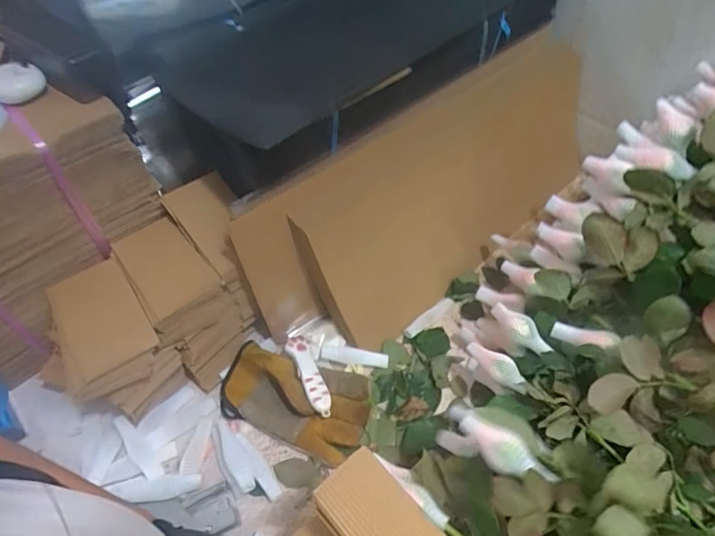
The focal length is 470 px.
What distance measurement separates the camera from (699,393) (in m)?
0.464

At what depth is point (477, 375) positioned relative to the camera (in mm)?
619

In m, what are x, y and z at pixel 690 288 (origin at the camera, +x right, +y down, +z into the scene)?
(0.344, 0.021, 0.484)

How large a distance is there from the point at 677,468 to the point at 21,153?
709mm

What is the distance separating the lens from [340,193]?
56.8cm

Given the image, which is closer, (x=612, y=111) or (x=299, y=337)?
(x=299, y=337)

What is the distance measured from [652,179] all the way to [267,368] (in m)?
0.493

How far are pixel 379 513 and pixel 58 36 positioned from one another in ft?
2.065

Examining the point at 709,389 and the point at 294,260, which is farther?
the point at 294,260

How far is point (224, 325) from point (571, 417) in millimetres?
419

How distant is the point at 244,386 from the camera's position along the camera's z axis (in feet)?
2.015

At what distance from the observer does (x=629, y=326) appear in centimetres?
54.0

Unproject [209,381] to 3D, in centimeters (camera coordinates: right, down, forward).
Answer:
(-19.5, 14.9, 61.5)

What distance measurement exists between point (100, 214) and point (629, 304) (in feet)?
2.058

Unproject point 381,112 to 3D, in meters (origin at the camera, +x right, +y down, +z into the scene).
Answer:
(0.034, -0.213, 0.644)

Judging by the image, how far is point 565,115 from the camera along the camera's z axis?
0.840 meters

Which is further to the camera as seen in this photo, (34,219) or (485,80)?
(485,80)

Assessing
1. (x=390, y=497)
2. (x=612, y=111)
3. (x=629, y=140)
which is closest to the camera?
(x=390, y=497)

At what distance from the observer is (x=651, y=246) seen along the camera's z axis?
19.74 inches

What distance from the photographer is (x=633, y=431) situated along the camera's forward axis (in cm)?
46.9

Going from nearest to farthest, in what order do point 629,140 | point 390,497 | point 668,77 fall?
1. point 390,497
2. point 629,140
3. point 668,77

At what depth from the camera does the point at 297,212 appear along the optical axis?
54.7cm

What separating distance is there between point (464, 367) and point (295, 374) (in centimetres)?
22.8
